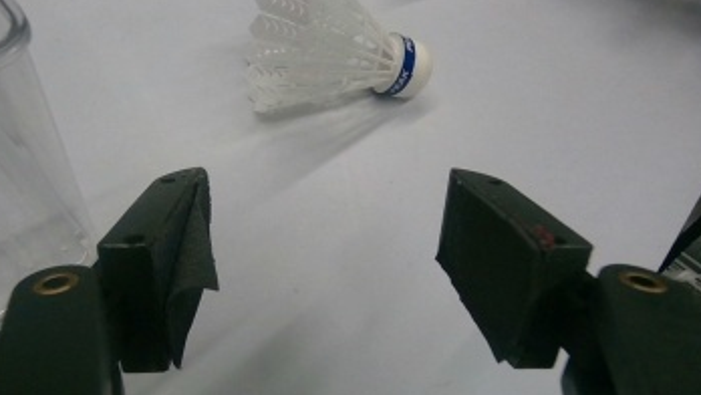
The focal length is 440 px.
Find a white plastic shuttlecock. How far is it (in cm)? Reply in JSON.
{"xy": [327, 53], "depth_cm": 17.0}
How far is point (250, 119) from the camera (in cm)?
18.6
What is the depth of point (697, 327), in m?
0.06
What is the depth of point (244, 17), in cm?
22.5
